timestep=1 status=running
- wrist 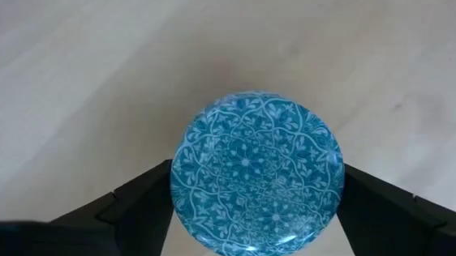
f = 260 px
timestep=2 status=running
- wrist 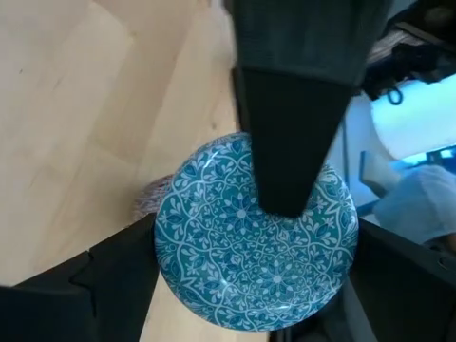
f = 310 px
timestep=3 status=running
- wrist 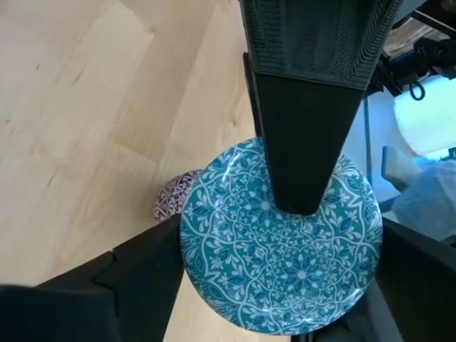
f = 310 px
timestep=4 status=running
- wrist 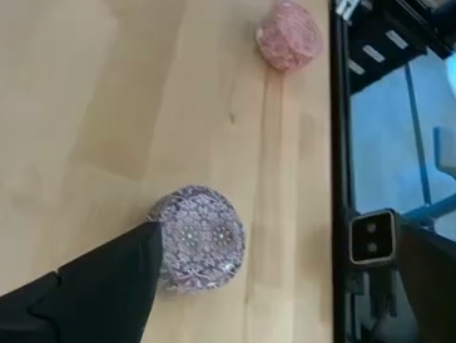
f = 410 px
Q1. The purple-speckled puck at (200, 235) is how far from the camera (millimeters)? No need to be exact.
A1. ~242 millimeters

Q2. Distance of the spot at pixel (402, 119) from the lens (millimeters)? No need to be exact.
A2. ~2399 millimeters

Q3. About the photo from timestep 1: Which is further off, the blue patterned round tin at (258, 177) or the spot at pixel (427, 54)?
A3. the spot at pixel (427, 54)

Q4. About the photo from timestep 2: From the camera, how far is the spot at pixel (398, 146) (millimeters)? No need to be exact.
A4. ~3231 millimeters

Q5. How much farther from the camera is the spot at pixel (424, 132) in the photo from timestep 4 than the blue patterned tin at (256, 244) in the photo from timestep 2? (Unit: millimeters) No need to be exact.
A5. 2410 millimeters

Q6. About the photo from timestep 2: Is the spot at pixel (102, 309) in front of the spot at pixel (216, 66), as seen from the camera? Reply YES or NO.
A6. YES

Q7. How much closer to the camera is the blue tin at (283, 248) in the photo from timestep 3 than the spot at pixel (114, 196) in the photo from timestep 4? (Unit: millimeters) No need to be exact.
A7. 174 millimeters

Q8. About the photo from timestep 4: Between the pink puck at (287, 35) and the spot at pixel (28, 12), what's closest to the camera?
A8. the spot at pixel (28, 12)

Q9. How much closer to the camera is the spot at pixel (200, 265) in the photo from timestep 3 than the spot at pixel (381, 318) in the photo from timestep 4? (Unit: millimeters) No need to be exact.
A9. 246 millimeters

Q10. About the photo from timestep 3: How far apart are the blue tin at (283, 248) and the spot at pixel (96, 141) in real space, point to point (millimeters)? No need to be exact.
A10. ~199 millimeters

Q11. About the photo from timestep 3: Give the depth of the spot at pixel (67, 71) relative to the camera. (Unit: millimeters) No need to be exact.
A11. ~244 millimeters

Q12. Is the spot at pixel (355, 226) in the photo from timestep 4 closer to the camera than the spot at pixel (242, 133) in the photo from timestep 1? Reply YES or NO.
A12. NO

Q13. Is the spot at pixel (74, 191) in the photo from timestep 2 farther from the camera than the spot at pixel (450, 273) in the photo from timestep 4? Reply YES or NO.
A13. YES

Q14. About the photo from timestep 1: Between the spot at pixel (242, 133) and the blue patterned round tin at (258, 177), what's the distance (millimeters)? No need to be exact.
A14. ~15 millimeters

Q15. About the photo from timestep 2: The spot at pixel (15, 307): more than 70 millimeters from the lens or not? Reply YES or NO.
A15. NO

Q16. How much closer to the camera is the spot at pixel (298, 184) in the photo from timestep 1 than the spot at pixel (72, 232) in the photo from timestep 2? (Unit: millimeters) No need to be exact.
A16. 129 millimeters

